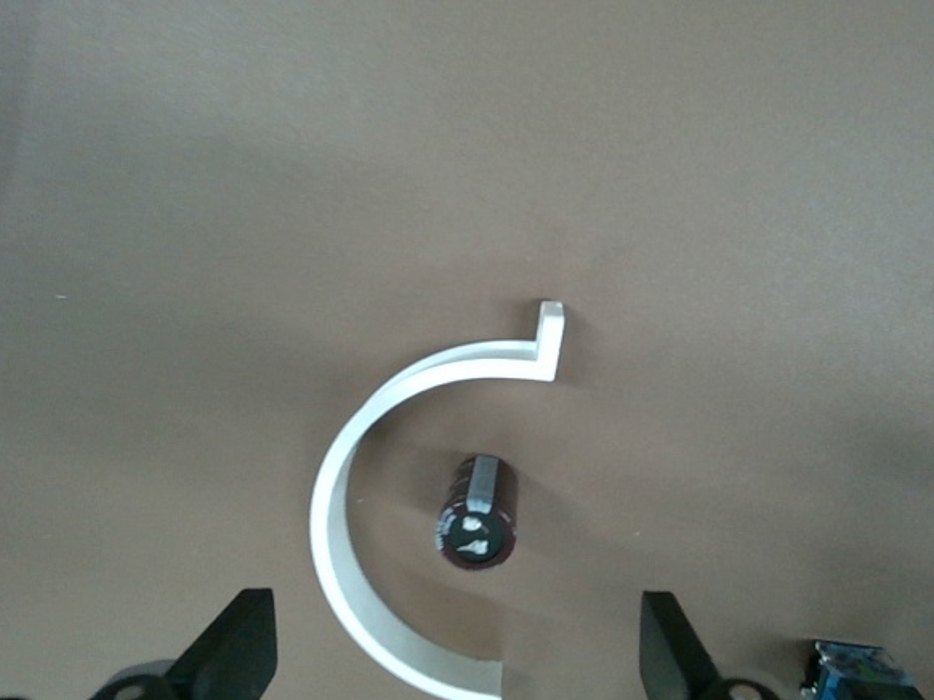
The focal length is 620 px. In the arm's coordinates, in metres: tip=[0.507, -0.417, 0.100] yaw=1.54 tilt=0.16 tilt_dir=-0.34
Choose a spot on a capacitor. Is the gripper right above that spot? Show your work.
Capacitor: pixel (476, 532)
Where the gripper would land: (476, 523)
Gap right in the picture ~ 0.000 m
Gap up in the picture ~ -0.004 m
Picture right, in the arm's axes = (cos(yaw), sin(yaw)) = (cos(1.54), sin(1.54)) = (0.031, 1.000)
Picture up, in the arm's axes = (-sin(yaw), cos(yaw)) = (-1.000, 0.031)
Move = gap right * picture right + gap up * picture up = 0.000 * (0.031, 1.000) + (-0.004) * (-1.000, 0.031) = (0.004, 0.000) m
Goal = tip + move = (0.507, -0.417) + (0.004, 0.000) = (0.511, -0.417) m
Distance to move = sqrt(0.004**2 + 0.000**2) = 0.004 m
Lined up (within 0.02 m)? 0.004 < 0.02, so yes
